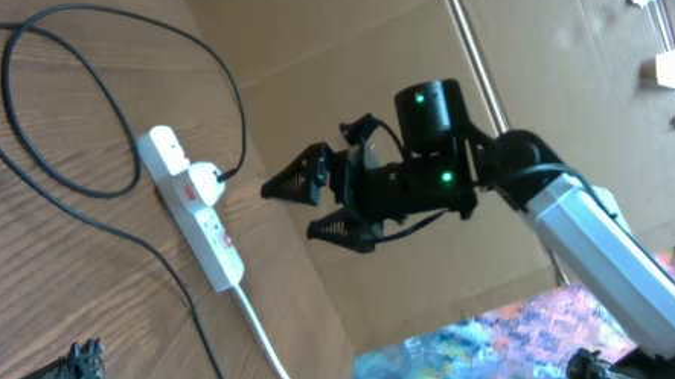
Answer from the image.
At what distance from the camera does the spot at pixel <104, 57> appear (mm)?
Roughly 571 millimetres
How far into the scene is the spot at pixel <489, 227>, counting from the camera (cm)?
Roughly 94.1 centimetres
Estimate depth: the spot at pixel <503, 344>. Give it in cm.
Roughly 99.6 centimetres
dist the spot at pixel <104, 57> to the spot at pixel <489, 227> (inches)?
Roughly 27.8 inches
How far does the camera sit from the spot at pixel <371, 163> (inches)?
Roughly 21.9 inches
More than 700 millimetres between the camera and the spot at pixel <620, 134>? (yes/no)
Yes
